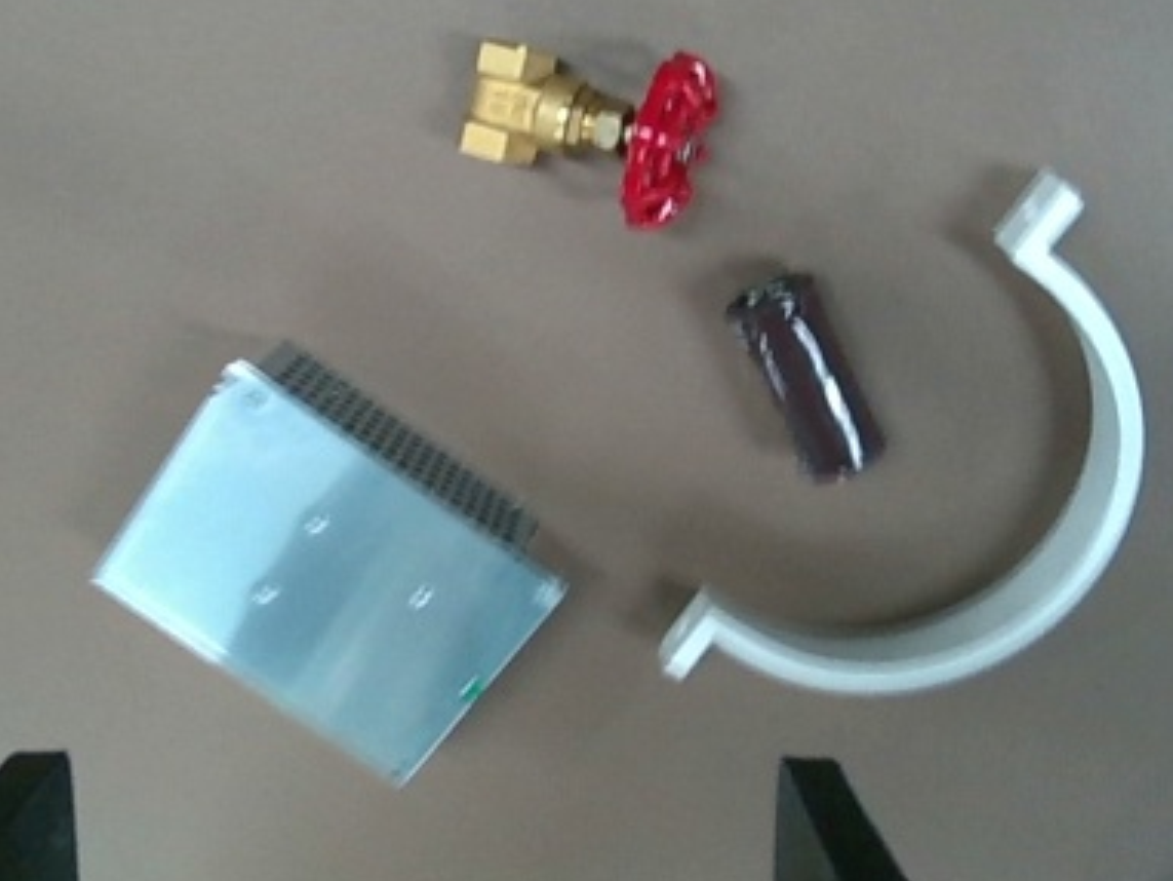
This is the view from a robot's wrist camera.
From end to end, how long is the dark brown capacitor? around 0.067 m
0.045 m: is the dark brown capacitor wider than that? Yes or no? no
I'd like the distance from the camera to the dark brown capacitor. around 0.371 m
